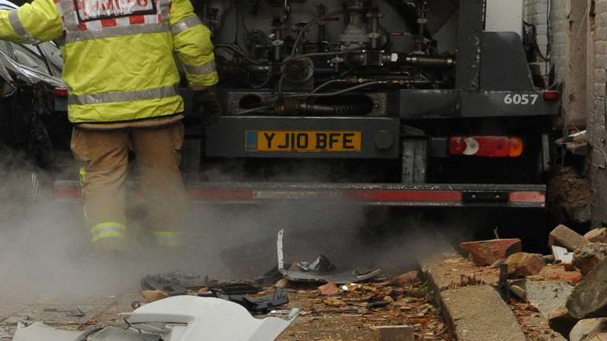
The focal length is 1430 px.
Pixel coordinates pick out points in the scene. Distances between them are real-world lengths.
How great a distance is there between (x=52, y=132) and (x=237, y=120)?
3.52 ft

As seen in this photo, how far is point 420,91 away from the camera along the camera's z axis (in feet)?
26.5

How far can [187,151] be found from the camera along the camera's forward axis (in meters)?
8.07

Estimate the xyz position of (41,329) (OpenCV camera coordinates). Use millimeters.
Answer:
(-813, 498, 4445)

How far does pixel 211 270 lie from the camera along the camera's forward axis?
26.5 ft

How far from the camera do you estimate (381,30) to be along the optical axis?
31.5ft

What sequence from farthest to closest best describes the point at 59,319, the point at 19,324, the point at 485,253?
the point at 485,253 > the point at 59,319 > the point at 19,324

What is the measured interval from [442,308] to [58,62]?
3455mm

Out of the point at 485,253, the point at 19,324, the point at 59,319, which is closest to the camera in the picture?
the point at 19,324

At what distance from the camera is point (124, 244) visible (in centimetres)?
755

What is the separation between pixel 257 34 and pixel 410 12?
3.36 ft

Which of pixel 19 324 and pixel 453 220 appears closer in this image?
pixel 19 324

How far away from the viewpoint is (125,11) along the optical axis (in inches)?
295

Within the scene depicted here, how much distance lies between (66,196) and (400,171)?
6.32ft

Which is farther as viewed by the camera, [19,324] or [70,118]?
[70,118]

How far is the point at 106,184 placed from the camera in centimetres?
755

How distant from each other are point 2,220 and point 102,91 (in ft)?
2.82

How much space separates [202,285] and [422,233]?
1700mm

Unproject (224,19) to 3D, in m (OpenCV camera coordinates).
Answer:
(-0.53, -1.02, 9.69)

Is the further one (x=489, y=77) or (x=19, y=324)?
(x=489, y=77)

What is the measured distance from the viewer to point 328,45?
940cm

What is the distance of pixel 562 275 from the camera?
22.8ft

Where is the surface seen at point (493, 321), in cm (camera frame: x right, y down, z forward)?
(73, 58, 576)
